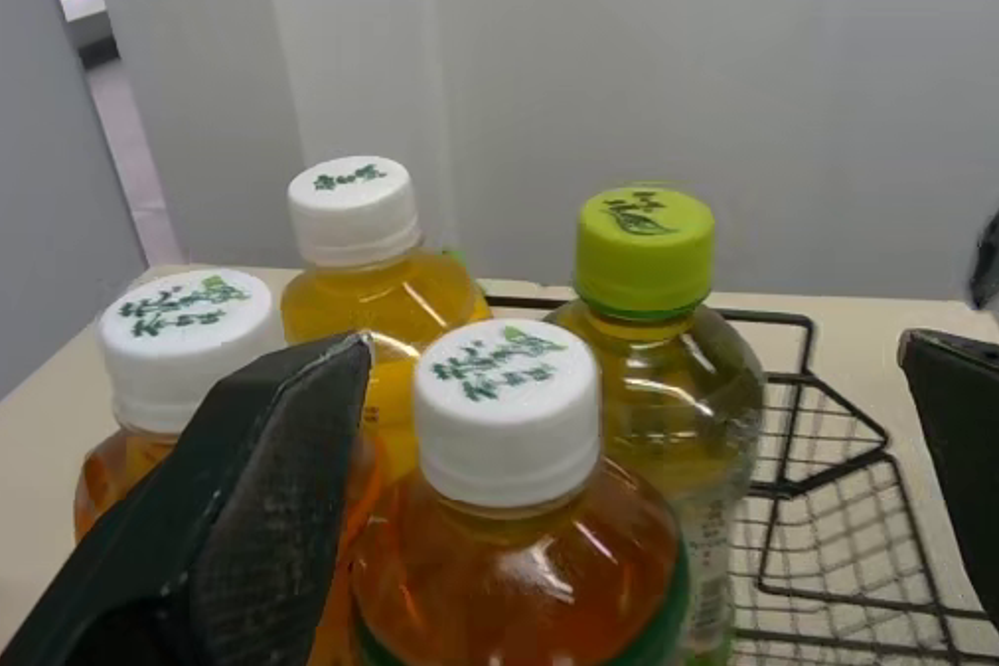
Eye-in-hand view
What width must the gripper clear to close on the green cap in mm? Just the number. 29
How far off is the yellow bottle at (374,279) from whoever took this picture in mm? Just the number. 188
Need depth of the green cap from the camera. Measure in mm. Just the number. 163
